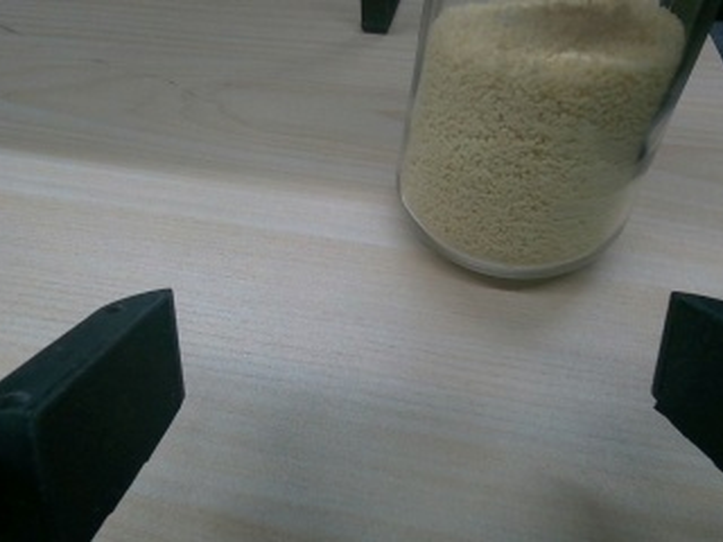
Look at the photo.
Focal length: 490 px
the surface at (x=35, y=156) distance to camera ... 17.6 cm.
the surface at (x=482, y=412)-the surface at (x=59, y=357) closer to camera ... The surface at (x=59, y=357).
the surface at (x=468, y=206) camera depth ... 11.7 cm.
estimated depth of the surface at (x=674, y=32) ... 9.3 cm.
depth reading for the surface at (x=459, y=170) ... 11.3 cm.
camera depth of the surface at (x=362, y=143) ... 17.7 cm.
